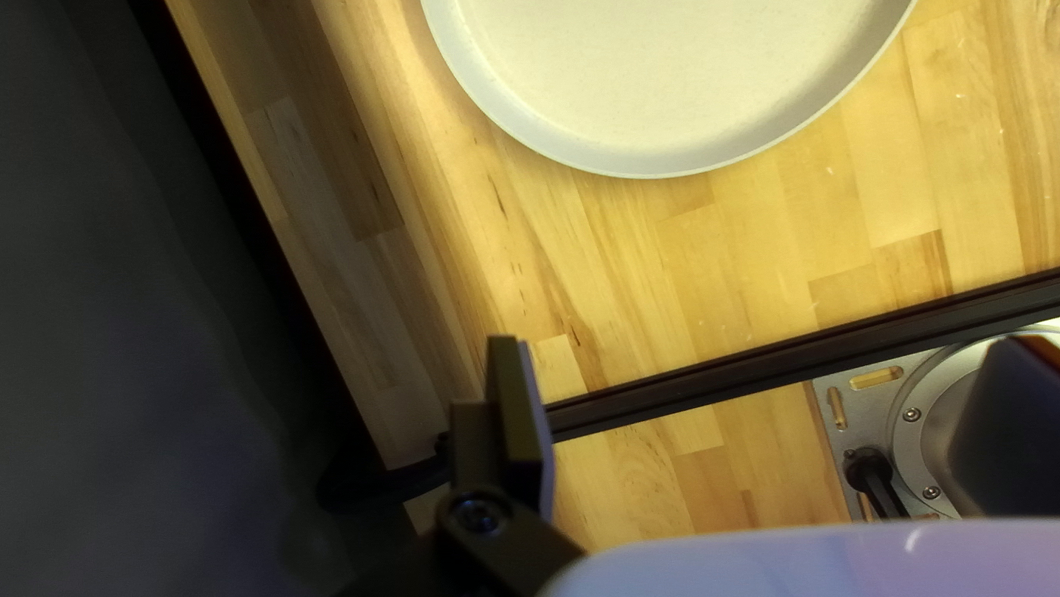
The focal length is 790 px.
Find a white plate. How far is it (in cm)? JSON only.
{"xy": [662, 56], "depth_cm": 41.9}
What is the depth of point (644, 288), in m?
0.475
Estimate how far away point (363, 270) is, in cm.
50.8
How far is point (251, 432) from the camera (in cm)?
57.2
